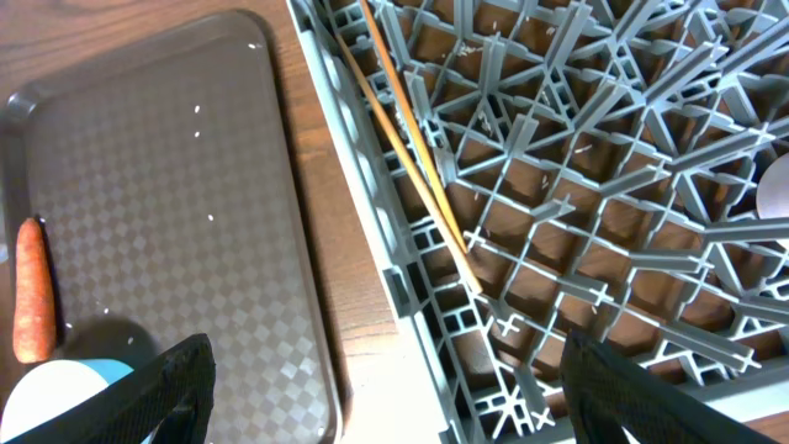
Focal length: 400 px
**Question:** Please estimate how far the carrot lies ahead of the gripper tips along its pointing axis. Spell it out.
**Answer:** Nine inches.

**Question:** Does the carrot appear on the left or right relative to the tool tip?
**Answer:** Left.

